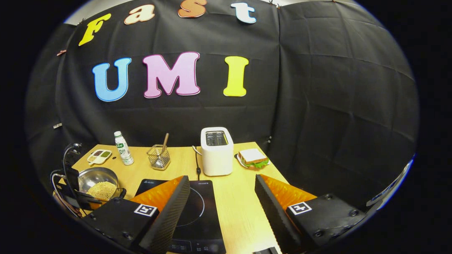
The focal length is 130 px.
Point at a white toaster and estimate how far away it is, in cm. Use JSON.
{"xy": [216, 139], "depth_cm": 57.6}
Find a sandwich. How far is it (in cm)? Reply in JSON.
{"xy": [253, 158], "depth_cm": 57.7}
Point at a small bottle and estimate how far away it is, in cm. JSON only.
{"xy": [127, 158], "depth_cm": 54.5}
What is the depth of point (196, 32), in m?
0.706
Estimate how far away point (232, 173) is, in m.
0.546
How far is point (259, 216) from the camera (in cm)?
30.3
